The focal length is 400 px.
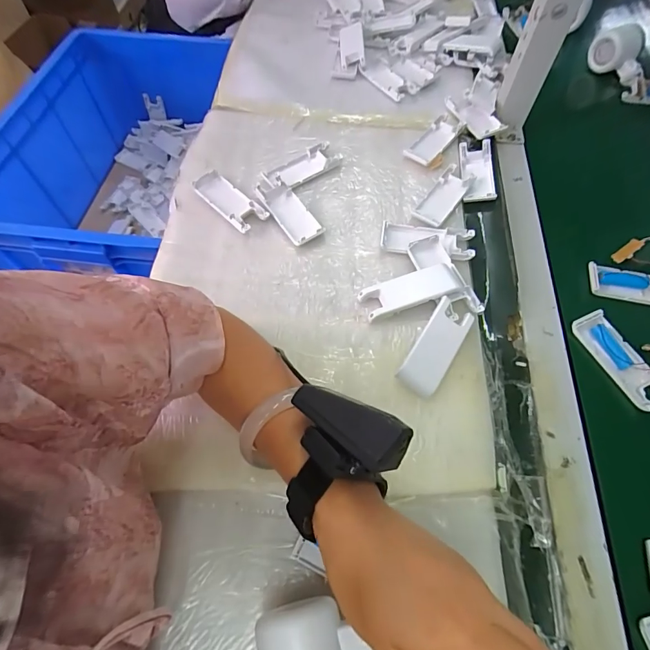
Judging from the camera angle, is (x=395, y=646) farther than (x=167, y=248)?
No

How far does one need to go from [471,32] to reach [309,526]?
2.476 ft

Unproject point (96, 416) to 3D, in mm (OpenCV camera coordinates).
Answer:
(-134, 54, 232)

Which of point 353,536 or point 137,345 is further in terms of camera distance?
point 137,345

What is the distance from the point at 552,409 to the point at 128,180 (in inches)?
34.89

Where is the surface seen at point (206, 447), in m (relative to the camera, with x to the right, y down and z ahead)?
(-0.104, 0.108, 0.348)

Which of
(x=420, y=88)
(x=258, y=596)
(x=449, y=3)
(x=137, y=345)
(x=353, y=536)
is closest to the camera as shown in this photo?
(x=353, y=536)

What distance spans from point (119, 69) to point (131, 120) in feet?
0.31

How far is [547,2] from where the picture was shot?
1.460 ft

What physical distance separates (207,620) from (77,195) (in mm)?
905

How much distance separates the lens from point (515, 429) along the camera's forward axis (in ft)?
1.22

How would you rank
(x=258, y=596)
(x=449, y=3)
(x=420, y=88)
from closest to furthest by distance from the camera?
(x=258, y=596)
(x=420, y=88)
(x=449, y=3)

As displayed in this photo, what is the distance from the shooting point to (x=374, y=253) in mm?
452

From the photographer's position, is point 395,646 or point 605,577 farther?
point 605,577

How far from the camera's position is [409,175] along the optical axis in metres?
0.52

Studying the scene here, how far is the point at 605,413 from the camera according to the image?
1.319 feet

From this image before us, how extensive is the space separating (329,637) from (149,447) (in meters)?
0.20

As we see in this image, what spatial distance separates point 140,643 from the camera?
26.0 cm

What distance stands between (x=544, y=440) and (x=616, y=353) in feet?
0.42

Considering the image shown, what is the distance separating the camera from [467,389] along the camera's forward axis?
37.5 cm

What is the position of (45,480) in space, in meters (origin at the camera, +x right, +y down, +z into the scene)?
(-0.134, 0.074, 0.190)

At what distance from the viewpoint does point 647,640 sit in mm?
295

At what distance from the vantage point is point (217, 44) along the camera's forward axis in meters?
0.78
